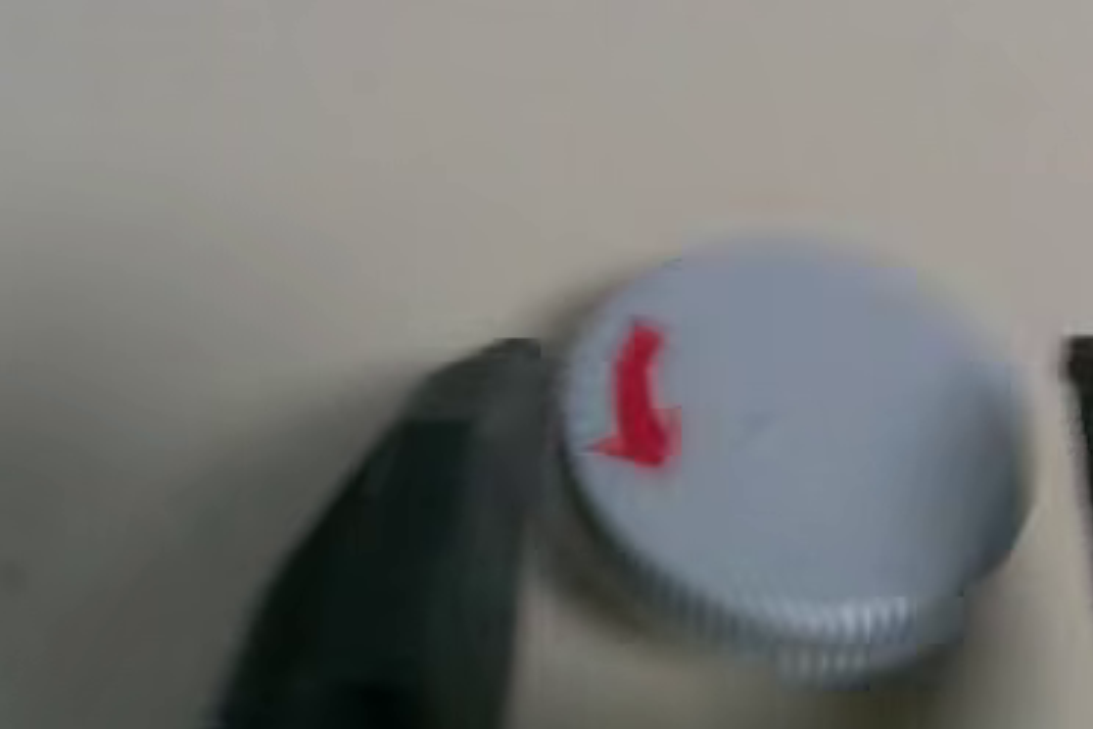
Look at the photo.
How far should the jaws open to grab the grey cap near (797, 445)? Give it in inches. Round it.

Approx. 2 inches

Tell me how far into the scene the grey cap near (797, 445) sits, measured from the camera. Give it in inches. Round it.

Approx. 5 inches

